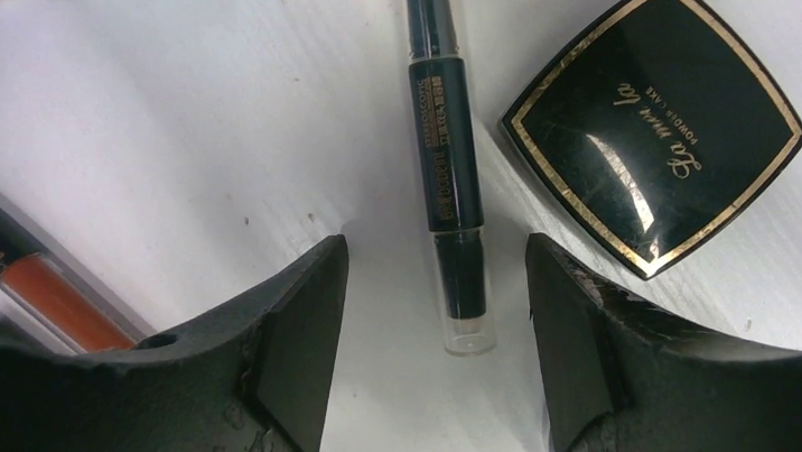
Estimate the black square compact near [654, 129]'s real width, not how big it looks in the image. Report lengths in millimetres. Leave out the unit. 65
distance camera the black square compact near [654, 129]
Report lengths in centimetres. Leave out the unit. 13.1
